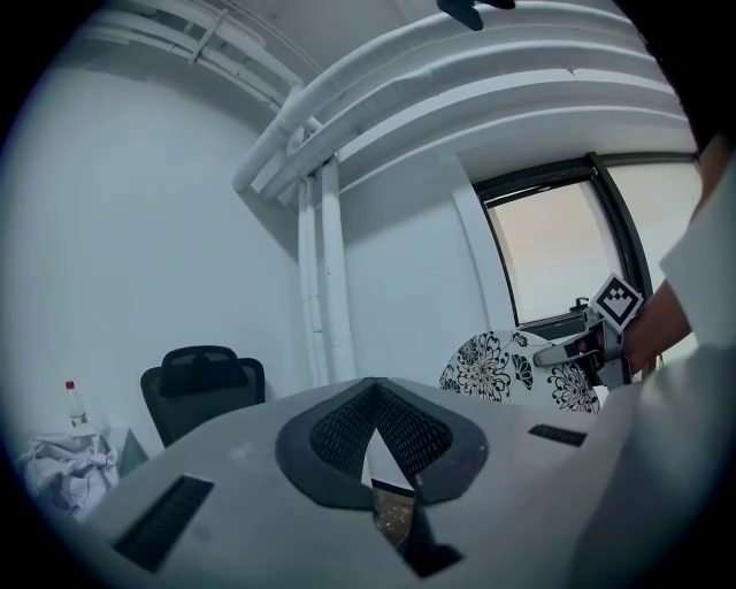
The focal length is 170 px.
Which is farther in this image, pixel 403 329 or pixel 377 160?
pixel 377 160

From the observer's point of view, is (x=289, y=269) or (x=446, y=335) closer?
(x=446, y=335)

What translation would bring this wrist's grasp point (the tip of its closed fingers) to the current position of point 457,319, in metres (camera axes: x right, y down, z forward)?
(0.327, 0.042, 0.521)

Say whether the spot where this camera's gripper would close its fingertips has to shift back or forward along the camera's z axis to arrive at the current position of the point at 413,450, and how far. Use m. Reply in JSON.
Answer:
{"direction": "back", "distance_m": 0.041}

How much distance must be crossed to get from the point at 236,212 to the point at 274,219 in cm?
25.5

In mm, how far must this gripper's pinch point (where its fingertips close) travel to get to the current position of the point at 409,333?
647

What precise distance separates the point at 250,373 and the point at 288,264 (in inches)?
26.77

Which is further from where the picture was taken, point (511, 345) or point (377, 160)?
point (377, 160)

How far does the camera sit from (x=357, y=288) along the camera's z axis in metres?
0.889

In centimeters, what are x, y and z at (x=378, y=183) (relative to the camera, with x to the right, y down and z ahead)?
(4.4, -61.6, 86.5)

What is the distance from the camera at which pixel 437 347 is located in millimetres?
661

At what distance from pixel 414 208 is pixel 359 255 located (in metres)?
0.361

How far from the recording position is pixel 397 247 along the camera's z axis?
78.8cm

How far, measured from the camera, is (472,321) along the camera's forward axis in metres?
0.601

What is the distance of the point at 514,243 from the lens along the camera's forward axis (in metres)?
0.775

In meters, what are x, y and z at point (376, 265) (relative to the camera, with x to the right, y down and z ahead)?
(0.028, -0.144, 0.840)

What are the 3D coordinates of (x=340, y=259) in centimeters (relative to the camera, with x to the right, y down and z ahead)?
(-12.7, -14.9, 71.9)

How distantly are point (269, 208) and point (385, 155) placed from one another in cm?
79.9

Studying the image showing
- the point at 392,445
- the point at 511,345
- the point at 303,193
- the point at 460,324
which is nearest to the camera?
the point at 392,445

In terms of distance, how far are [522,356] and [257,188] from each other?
4.769 ft

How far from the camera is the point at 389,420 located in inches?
3.48

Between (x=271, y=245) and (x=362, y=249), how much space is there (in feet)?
1.877

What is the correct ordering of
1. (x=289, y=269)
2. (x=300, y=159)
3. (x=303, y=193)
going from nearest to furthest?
(x=300, y=159)
(x=303, y=193)
(x=289, y=269)

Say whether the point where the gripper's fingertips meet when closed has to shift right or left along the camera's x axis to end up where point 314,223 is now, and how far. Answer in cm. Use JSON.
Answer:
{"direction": "left", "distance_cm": 29.9}

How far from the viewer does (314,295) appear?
739 mm

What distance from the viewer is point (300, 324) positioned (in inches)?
40.36

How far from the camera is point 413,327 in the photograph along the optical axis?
0.722 m
